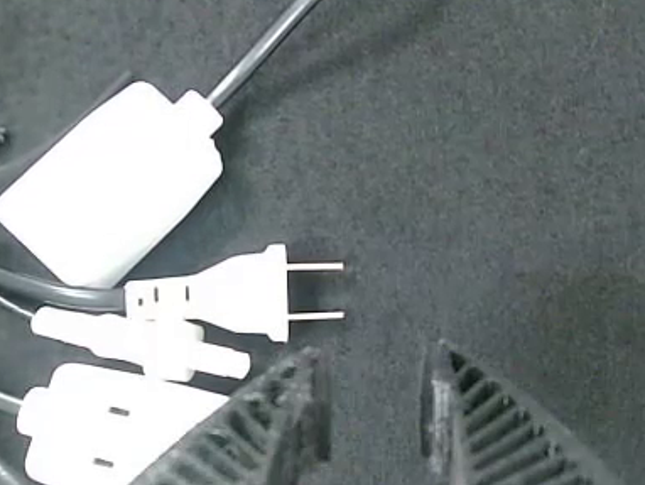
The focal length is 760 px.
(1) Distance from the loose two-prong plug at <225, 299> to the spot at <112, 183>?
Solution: approximately 1.5 inches
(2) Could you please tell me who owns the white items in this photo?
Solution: Can't tell from the photo.
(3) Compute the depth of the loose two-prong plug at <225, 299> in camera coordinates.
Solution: approximately 7.3 inches
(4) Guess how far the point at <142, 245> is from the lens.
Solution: approximately 7.7 inches
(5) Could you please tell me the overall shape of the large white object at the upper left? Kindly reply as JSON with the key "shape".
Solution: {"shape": "roughly rectangular"}
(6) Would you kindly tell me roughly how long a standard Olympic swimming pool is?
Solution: About 50 metres.
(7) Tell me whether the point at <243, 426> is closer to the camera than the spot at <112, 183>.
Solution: yes
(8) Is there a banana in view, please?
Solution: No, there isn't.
